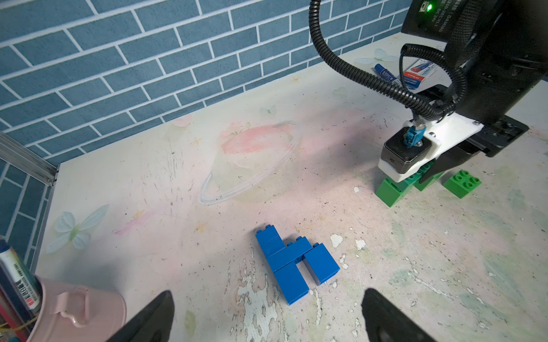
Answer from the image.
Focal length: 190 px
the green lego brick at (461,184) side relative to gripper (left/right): Right
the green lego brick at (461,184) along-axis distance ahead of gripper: 20.9 centimetres
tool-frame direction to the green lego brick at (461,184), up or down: Down
